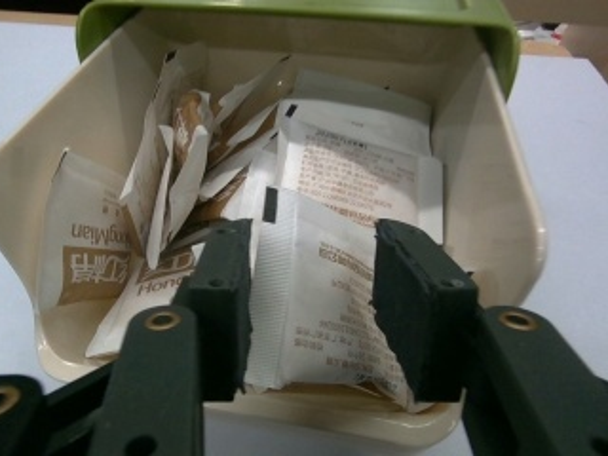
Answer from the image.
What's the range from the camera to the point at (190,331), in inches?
About 2.6in.

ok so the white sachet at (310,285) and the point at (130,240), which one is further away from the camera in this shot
The point at (130,240).

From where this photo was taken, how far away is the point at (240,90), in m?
About 0.172m.

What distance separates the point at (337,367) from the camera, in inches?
About 4.7in.

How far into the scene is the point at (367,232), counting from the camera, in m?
About 0.138m.

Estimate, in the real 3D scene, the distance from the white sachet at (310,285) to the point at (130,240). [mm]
About 81mm.

